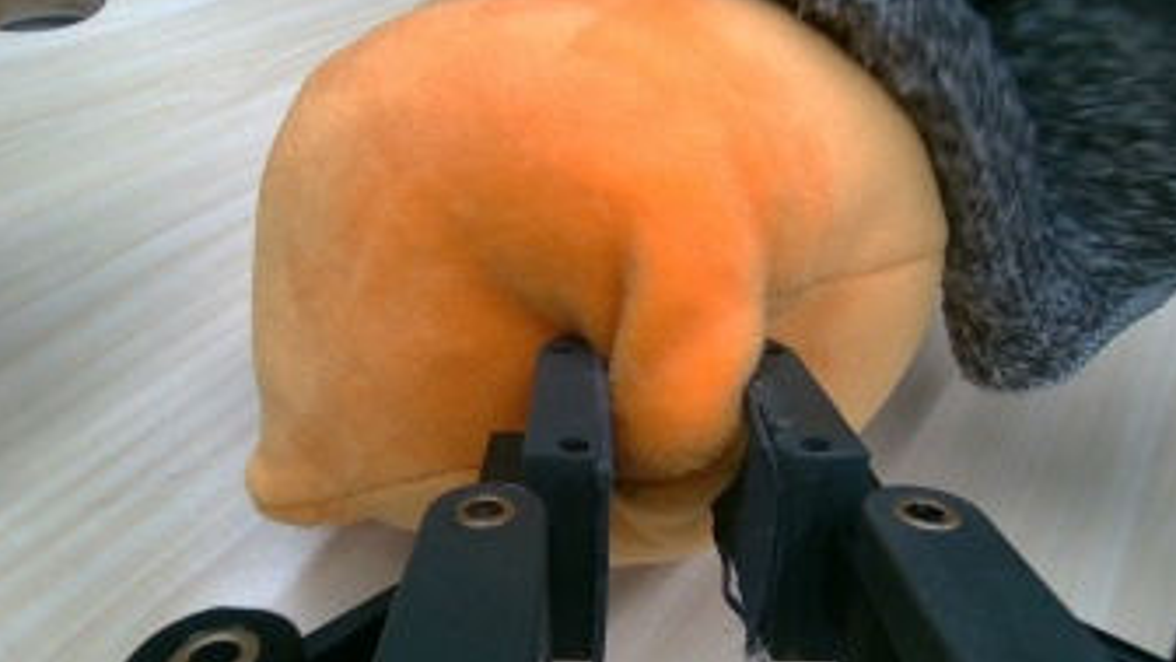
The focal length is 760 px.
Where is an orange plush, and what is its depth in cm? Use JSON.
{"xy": [596, 159], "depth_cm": 8.4}
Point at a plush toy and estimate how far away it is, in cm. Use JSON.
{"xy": [659, 155], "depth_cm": 8.4}
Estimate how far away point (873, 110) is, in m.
0.11
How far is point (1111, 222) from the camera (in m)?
0.14
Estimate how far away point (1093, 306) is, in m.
0.15
